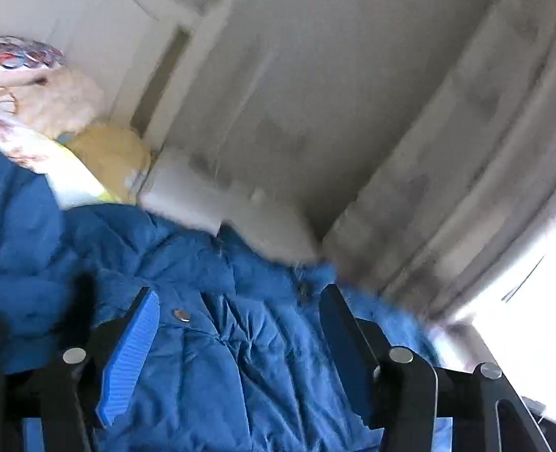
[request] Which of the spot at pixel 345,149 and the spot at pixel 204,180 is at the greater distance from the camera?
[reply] spot at pixel 345,149
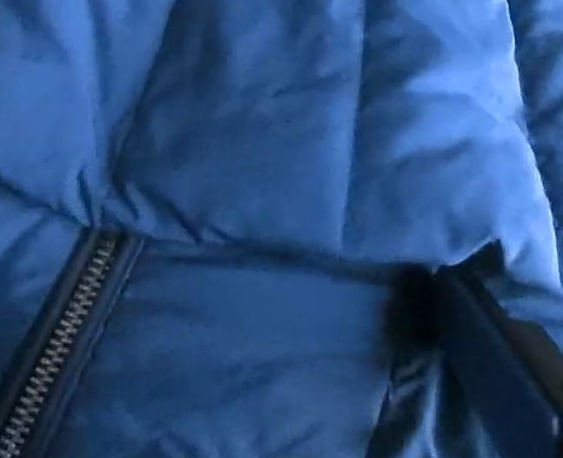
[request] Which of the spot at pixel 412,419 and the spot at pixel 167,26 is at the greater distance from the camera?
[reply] spot at pixel 167,26
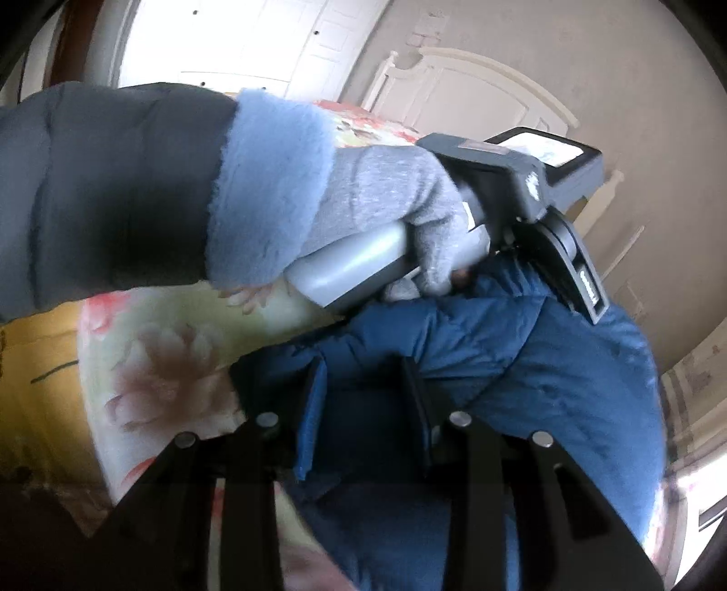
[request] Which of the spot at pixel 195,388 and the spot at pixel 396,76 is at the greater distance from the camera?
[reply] spot at pixel 396,76
